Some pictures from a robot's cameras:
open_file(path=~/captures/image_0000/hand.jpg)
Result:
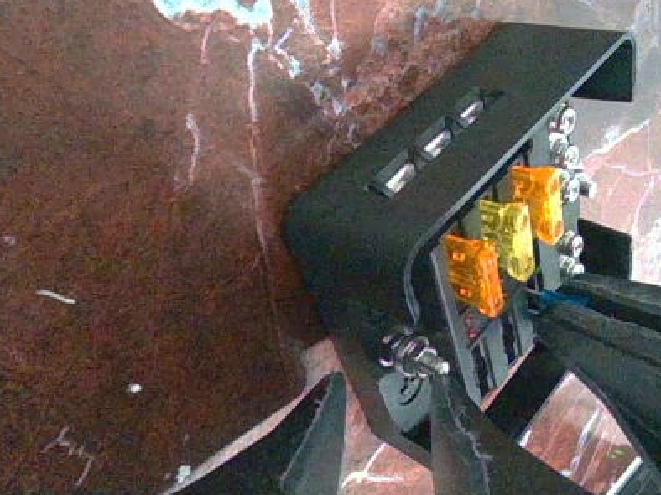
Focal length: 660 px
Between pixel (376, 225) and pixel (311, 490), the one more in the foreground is pixel (311, 490).
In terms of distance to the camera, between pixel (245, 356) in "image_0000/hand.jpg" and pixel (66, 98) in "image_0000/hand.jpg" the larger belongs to pixel (245, 356) in "image_0000/hand.jpg".
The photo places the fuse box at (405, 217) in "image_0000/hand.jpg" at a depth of 11.6 centimeters.
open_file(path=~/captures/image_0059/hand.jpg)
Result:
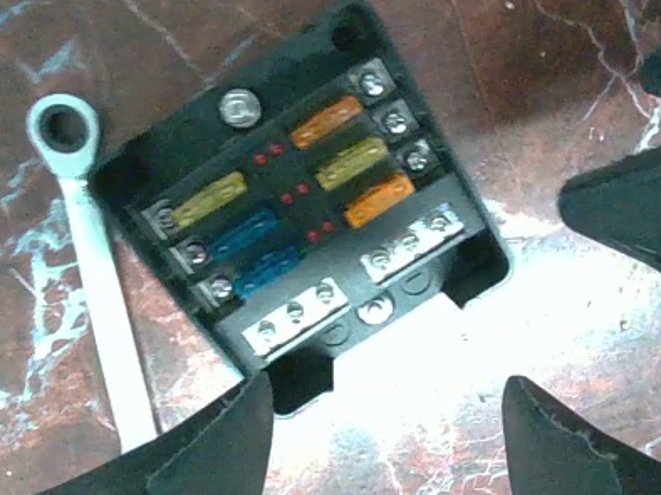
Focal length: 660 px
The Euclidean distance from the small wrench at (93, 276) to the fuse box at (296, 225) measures 6.8 centimeters.
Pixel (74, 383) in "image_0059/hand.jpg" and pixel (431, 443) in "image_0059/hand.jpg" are 12.4 centimeters apart.
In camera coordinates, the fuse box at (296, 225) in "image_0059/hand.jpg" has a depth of 18.3 centimeters.
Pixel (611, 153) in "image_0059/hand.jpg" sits 21.0 centimeters from the camera.
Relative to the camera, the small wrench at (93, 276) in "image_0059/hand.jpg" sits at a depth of 20.7 centimeters.
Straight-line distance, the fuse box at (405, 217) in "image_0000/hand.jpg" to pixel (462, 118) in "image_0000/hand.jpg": 3.4 centimeters.
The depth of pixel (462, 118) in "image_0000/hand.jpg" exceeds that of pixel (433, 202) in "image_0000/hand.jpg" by 2.1 centimeters.
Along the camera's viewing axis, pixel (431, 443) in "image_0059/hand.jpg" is 23.3 centimeters out.
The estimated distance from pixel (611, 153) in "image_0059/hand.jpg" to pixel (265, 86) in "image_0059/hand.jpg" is 11.3 centimeters.
